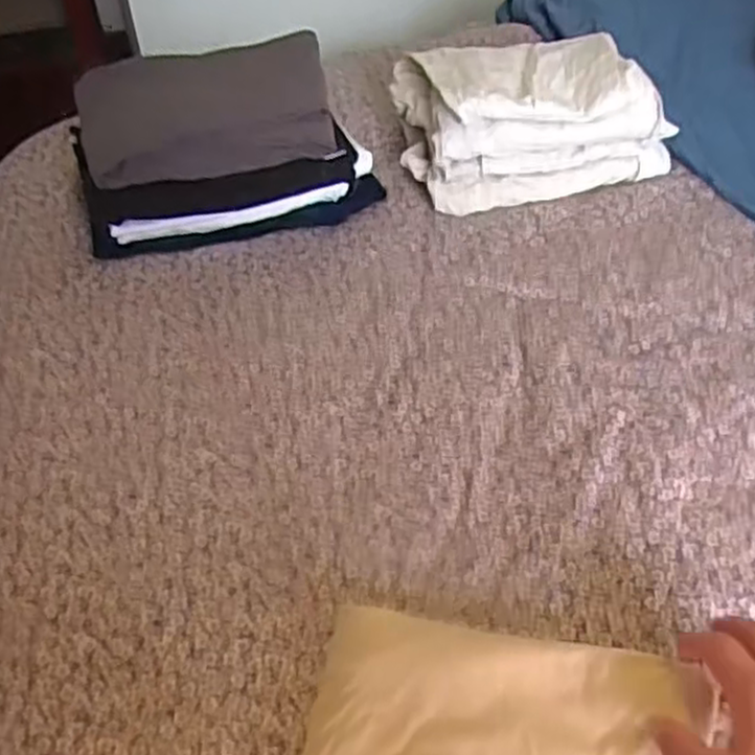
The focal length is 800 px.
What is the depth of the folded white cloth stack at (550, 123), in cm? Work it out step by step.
Endpoints: (401, 154), (664, 110)
Real size ≈ 31.0 cm
Size in the image = sqrt((664 - 401)^2 + (154 - 110)^2) = 267 px
Depth = focal length * real size / size in the image = 800 * 31.0 / 267 = 92.9 cm
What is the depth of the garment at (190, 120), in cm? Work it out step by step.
Endpoints: (81, 131), (326, 94)
Real size ≈ 26.0 cm
Size in the image = sqrt((326 - 81)^2 + (131 - 94)^2) = 248 px
Depth = focal length * real size / size in the image = 800 * 26.0 / 248 = 83.9 cm
